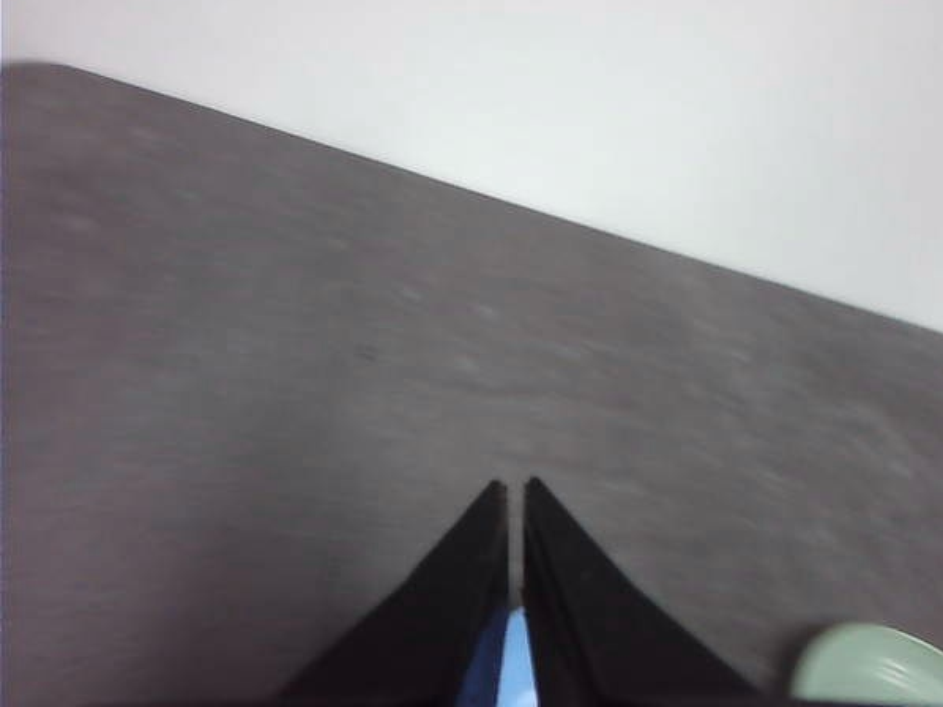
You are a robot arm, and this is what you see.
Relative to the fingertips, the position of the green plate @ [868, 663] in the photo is lower.
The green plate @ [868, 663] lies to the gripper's right.
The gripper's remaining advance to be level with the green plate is 0.250 m.
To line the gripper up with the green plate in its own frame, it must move 0.289 m down.
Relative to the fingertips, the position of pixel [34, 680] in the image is lower.
